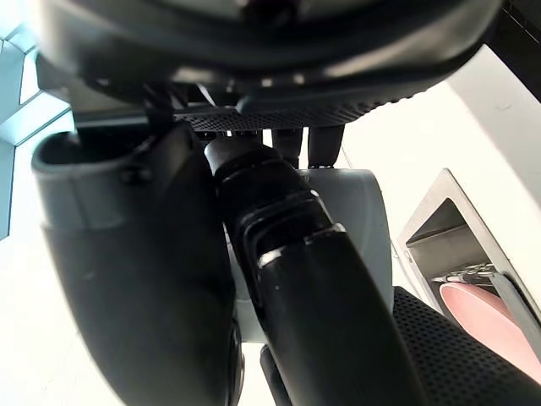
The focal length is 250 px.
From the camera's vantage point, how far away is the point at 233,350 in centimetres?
6.9

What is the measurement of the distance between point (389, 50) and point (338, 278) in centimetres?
4.5

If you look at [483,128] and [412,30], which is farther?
[483,128]

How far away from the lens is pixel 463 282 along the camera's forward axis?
348 mm

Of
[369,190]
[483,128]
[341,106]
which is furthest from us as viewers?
[483,128]

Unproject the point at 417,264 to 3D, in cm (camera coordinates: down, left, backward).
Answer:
(11.3, -27.9, -50.1)

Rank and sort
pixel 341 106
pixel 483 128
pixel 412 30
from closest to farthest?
pixel 412 30 → pixel 341 106 → pixel 483 128

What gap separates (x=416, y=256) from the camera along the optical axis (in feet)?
1.647

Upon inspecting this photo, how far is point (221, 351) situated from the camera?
2.46 inches

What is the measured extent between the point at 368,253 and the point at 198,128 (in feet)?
0.228

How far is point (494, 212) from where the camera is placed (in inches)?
7.18

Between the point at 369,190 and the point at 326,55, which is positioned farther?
the point at 369,190

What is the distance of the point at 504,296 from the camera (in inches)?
7.98

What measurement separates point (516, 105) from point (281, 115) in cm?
17.1

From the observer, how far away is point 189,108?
67 millimetres

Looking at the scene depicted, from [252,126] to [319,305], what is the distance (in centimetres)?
5.9

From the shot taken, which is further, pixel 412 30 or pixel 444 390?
pixel 444 390

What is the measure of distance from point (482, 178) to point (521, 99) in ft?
0.175

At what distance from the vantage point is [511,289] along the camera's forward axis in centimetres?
19.3

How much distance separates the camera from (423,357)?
3.73 inches

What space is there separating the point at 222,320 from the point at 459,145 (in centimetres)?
21.0

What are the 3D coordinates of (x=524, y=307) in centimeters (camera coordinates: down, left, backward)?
(7.5, -18.5, -18.6)

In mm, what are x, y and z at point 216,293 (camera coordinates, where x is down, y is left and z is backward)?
(21, 14, -62)
